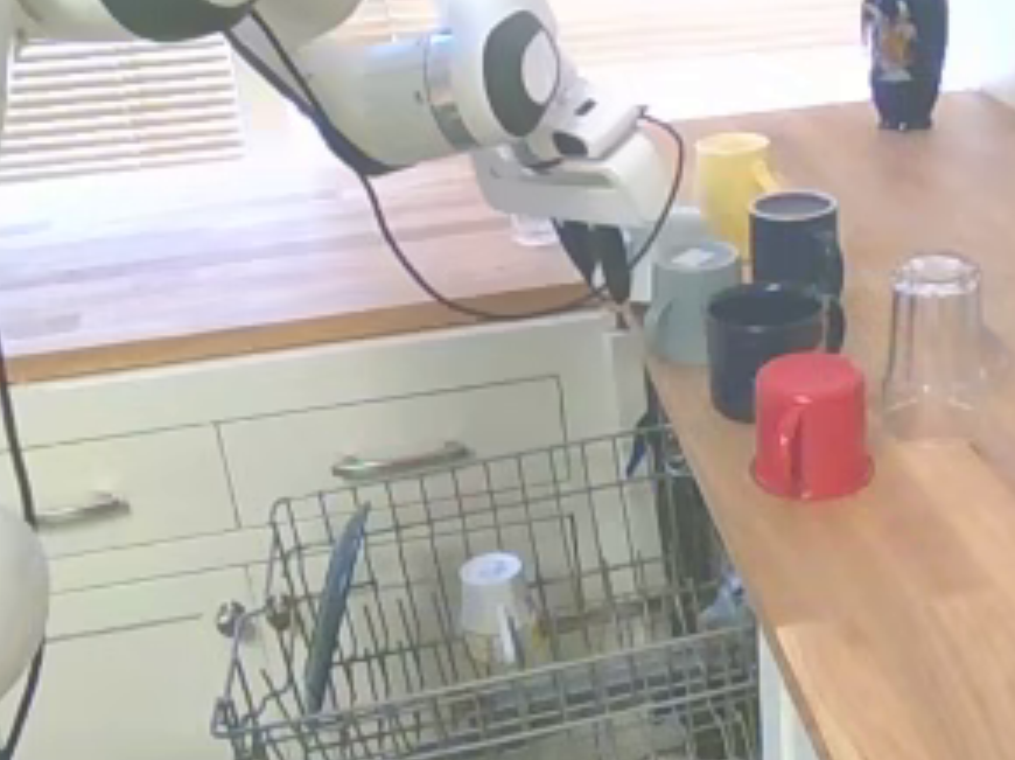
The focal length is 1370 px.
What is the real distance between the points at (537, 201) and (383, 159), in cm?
18.8
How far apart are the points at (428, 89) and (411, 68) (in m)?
0.02
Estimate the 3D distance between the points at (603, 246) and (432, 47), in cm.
26.4
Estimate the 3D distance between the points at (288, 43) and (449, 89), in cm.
14.4
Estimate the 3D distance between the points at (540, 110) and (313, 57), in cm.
16.9
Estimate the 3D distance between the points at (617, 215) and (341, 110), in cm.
25.1
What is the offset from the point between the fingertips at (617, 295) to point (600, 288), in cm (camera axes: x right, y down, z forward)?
-1.5, -0.6, -1.1
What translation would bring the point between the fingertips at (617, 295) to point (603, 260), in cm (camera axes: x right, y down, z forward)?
-1.0, -3.0, -4.3
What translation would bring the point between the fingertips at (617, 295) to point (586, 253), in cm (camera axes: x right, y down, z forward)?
-2.7, -3.7, -3.1
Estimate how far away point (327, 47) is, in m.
0.99
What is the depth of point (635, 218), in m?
1.15
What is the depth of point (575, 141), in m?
1.10
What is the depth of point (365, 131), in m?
1.03
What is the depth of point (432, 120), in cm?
101.9
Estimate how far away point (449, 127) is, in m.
1.02
